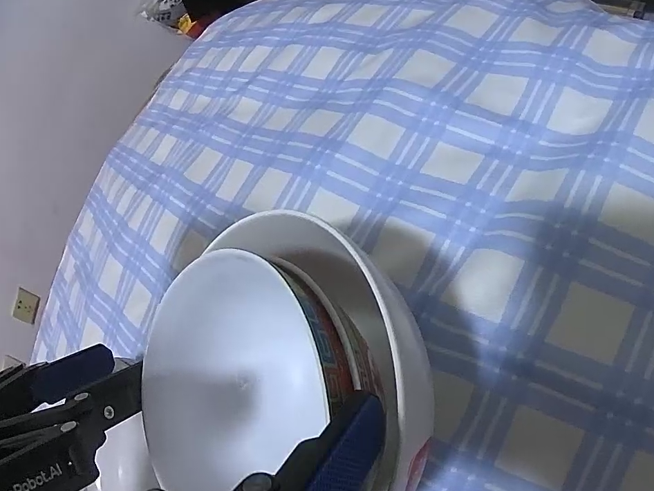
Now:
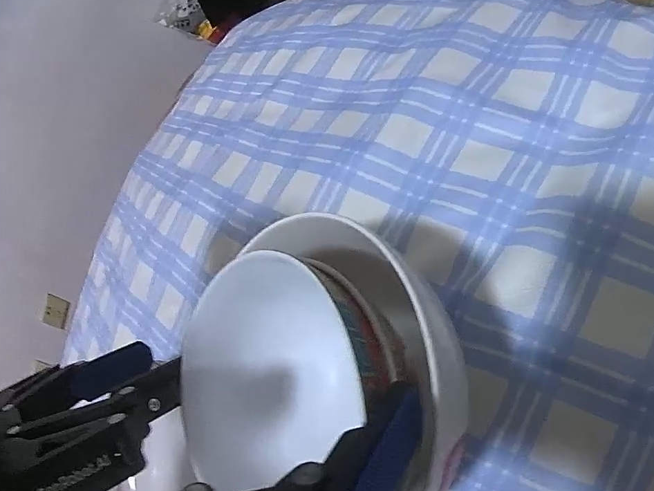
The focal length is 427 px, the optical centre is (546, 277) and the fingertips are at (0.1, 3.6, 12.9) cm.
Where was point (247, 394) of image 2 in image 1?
[209, 398]
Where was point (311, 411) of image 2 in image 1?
[275, 414]
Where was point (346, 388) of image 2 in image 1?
[311, 392]
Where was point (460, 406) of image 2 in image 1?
[426, 410]
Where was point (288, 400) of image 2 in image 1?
[251, 404]
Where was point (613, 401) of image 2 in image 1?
[580, 407]
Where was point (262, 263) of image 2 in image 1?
[227, 261]
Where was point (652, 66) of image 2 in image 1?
[627, 73]
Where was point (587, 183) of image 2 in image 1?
[557, 188]
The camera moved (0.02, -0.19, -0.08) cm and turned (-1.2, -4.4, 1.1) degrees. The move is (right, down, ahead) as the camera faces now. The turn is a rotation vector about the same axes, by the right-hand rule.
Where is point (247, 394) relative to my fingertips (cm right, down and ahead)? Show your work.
Same point in image 1: (209, 398)
Lens distortion: too large to triangulate
Estimated depth ~ 15.4 cm
Right of the camera ~ -13.6 cm
Down from the camera ~ 5.3 cm
Offset = (right, down, depth) - fingertips = (-13.6, 5.3, 15.4) - (0.1, 3.6, 12.9) = (-13.7, 1.7, 2.5) cm
Is that point where the fingertips would close? no
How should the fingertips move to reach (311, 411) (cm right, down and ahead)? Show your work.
Same point in image 1: (275, 414)
Lens distortion: too large to triangulate
Estimated depth ~ 16.7 cm
Right of the camera ~ -10.8 cm
Down from the camera ~ 6.1 cm
Offset = (right, down, depth) - fingertips = (-10.8, 6.1, 16.7) - (0.1, 3.6, 12.9) = (-10.9, 2.5, 3.8) cm
Is that point where the fingertips would close? no
